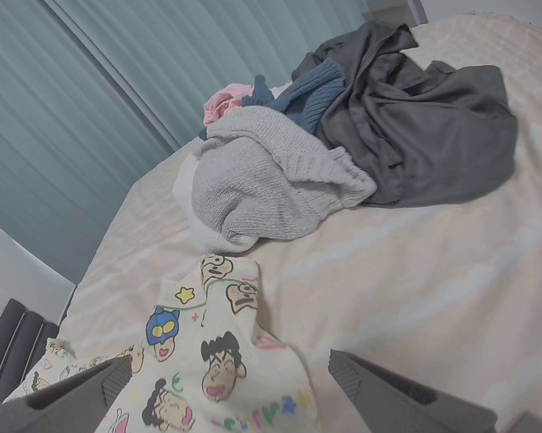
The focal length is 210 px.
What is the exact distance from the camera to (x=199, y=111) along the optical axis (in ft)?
3.841

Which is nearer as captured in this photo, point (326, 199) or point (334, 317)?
point (334, 317)

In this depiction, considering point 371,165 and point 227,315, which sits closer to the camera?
point 227,315

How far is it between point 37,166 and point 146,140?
2.750 ft

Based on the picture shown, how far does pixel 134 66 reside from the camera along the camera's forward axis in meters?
0.894

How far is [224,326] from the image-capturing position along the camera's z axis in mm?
147

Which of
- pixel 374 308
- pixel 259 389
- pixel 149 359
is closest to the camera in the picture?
pixel 259 389

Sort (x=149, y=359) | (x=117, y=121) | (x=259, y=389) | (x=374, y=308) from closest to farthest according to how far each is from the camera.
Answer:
(x=259, y=389)
(x=374, y=308)
(x=149, y=359)
(x=117, y=121)

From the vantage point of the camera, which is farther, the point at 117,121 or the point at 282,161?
the point at 117,121

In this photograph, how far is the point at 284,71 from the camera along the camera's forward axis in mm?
1187

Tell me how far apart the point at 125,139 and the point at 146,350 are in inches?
52.59

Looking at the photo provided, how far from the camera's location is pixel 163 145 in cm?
118.3

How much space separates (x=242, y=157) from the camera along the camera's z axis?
23.1 cm

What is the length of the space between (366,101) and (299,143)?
9.7 centimetres

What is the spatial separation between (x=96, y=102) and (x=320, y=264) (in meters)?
1.449

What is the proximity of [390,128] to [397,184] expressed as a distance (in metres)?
0.061

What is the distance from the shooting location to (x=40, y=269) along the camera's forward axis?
1.116 metres

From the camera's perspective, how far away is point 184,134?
1.187 m

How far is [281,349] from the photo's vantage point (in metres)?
0.128

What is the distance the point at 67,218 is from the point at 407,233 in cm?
190.5

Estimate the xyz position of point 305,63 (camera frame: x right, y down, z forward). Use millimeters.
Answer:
(62, -239, 305)

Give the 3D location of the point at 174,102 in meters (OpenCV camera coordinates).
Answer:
(-0.516, -0.675, 1.075)

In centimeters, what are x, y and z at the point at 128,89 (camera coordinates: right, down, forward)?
(-73.2, -74.5, 93.5)
